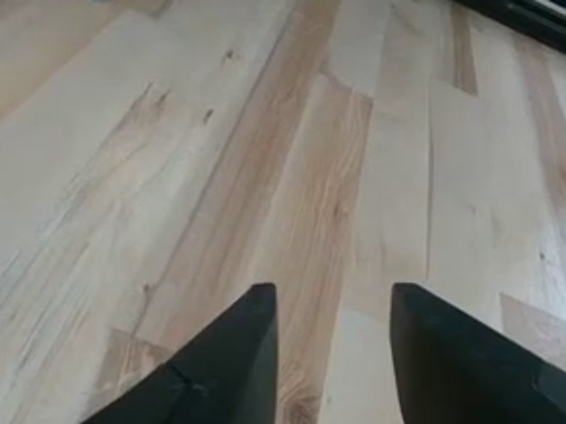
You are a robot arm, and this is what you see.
the point at x=258, y=242 observed depth: 29.6 centimeters
viewer distance to the point at x=456, y=151: 43.5 centimeters
estimated depth of the point at x=520, y=10: 69.0 centimeters
range the point at x=454, y=254 to the point at x=223, y=0: 26.1 centimeters
proximity winner the point at x=272, y=153 vs the point at x=30, y=192: The point at x=30, y=192
estimated 3D distance, the point at x=258, y=242 to the point at x=30, y=192: 10.3 centimeters
viewer distance to the point at x=223, y=0: 47.0 centimeters
